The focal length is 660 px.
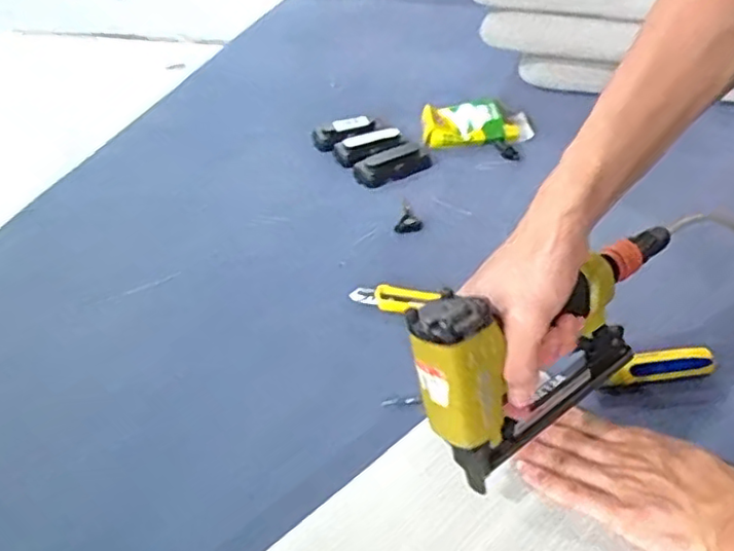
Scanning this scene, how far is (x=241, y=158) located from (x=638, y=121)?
0.745m

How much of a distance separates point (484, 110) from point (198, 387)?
1.934ft

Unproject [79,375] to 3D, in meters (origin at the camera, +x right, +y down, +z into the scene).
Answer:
(-0.312, 0.109, 0.714)

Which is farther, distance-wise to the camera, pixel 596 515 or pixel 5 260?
pixel 5 260

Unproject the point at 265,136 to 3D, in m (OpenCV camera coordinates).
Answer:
(-0.168, -0.231, 1.091)

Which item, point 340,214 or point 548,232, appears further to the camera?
point 340,214

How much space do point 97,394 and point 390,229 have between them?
1.273 ft

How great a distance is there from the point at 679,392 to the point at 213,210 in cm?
63.9

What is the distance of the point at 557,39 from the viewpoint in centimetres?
103.4

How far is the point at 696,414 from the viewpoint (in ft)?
1.949

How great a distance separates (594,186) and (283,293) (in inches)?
17.45

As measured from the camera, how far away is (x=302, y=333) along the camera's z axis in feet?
2.407

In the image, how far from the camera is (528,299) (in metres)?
0.408

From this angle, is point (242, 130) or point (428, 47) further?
point (428, 47)

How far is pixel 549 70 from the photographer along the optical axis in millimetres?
1065

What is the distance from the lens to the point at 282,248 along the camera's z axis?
82.3cm

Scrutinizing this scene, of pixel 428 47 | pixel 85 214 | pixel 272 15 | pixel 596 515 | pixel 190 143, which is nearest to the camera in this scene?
pixel 596 515

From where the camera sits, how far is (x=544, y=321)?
40.6 centimetres

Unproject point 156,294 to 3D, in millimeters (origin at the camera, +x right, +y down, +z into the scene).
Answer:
(-247, 22, 770)

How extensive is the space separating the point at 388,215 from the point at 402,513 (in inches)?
17.76

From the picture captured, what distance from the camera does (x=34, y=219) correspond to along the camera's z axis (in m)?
0.925

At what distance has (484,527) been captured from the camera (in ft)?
1.521

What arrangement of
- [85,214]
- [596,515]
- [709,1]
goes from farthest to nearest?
1. [85,214]
2. [596,515]
3. [709,1]
